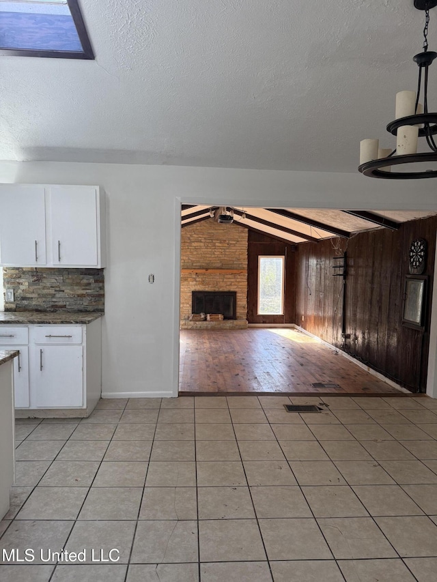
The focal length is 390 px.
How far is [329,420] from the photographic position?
11.4ft

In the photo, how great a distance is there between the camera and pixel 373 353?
585 centimetres

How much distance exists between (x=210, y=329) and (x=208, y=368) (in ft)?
13.0

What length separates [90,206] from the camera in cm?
354

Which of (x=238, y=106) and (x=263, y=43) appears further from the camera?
(x=238, y=106)

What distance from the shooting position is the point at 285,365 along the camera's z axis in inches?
235

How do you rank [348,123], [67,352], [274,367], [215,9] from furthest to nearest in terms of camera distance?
[274,367]
[67,352]
[348,123]
[215,9]

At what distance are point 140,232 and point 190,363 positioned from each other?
2649 mm

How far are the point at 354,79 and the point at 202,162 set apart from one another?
1771 mm

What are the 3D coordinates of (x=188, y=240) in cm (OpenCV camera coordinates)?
(-76, -129, 995)

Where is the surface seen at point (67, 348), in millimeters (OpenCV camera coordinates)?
(-1309, 502, 3367)

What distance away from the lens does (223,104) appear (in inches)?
99.7

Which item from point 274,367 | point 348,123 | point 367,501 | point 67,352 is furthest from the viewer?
point 274,367

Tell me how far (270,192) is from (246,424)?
7.43 ft

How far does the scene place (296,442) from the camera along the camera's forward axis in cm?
304

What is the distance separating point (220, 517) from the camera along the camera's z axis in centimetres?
212

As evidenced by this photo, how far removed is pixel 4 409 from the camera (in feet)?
6.89

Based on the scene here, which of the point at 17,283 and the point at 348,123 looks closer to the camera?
the point at 348,123

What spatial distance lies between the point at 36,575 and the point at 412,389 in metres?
4.39

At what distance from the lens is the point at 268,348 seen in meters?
7.36

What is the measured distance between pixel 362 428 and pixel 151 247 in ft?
8.42

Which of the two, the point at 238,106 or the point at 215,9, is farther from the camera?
the point at 238,106

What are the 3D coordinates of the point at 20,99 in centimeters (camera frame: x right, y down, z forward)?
(-129, -125, 254)
